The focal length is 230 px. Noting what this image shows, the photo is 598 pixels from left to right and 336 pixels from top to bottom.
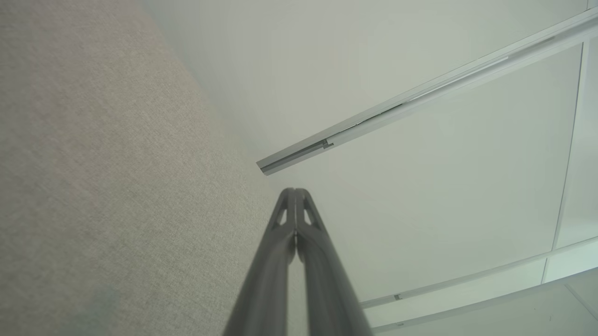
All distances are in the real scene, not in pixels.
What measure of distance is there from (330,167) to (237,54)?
0.446 meters

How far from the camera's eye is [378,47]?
61.6cm

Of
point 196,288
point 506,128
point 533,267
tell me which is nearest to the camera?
point 196,288

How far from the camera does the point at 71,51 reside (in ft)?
0.545

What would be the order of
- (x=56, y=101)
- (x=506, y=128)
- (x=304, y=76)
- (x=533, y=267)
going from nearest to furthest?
(x=56, y=101) → (x=304, y=76) → (x=506, y=128) → (x=533, y=267)

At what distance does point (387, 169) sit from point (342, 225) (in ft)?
0.946

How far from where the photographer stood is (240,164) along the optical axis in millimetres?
357

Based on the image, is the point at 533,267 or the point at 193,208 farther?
the point at 533,267

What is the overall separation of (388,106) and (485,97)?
308 millimetres

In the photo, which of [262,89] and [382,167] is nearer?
[262,89]

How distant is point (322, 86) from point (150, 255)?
2.015 feet

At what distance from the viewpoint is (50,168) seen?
12.7 cm

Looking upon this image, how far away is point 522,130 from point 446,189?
31.1 cm

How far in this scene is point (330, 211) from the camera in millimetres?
890

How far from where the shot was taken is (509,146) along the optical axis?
0.782m

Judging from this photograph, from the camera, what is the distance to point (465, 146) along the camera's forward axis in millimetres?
781

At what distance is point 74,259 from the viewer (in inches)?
4.83

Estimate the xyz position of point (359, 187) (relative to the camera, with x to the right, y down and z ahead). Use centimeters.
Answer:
(22.3, 3.2, 84.5)

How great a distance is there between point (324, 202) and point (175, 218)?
703 mm

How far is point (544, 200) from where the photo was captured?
918mm

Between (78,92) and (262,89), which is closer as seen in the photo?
(78,92)

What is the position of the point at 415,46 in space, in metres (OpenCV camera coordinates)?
(0.319, -0.368, 0.619)

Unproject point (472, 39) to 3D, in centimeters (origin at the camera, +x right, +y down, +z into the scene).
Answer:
(48.0, -38.8, 61.1)
